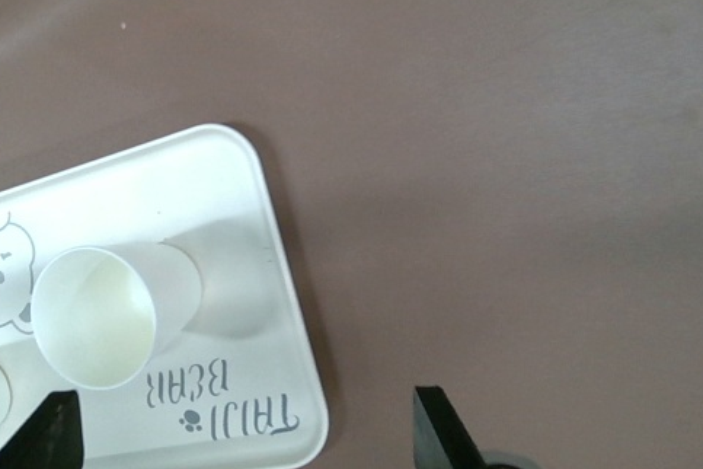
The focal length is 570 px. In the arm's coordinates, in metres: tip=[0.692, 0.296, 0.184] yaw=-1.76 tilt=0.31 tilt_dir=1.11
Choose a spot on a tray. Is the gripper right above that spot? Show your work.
Tray: at (253, 265)
Spot straight below the gripper: (355, 280)
Error right in the image ≈ -0.064 m
Error up in the image ≈ 0.007 m
Image right, in the arm's axes = (cos(yaw), sin(yaw)) = (cos(-1.76), sin(-1.76)) = (-0.188, -0.982)
Image up, in the arm's axes = (-sin(yaw), cos(yaw)) = (0.982, -0.188)
Move = error right * image right + error up * image up = -0.064 * (-0.188, -0.982) + 0.007 * (0.982, -0.188) = (0.019, 0.062) m
Target = tip + move = (0.692, 0.296) + (0.019, 0.062) = (0.711, 0.358) m
Length of the move = sqrt(0.019^2 + 0.062^2) = 0.065 m
Lined up (within 0.02 m)? 0.065 >= 0.02, so no
